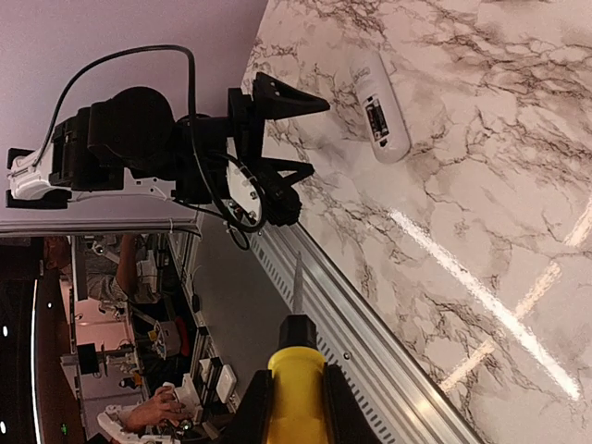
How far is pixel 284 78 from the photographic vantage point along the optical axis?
0.517m

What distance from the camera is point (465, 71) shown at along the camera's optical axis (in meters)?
0.256

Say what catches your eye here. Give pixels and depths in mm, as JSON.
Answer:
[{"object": "yellow-handled screwdriver", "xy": [296, 370], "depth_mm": 86}]

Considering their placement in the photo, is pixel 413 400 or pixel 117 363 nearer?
pixel 413 400

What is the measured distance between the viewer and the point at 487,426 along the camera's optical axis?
0.747 feet

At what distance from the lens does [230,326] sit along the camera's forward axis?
2.337 ft

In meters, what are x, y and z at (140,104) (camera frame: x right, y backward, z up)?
(-0.111, -0.211, 0.086)

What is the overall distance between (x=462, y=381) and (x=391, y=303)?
4.75 inches

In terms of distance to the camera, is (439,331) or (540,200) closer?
(540,200)

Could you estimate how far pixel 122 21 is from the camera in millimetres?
506

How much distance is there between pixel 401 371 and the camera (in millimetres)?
326

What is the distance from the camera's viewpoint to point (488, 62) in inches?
9.23

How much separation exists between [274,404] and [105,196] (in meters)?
0.806

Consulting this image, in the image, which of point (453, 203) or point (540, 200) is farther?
point (453, 203)

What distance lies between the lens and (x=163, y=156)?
0.792 feet

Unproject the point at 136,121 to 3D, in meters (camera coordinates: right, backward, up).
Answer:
(-0.113, -0.211, 0.072)

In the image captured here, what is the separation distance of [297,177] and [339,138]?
8.9 cm

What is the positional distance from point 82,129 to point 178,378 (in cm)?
316.1
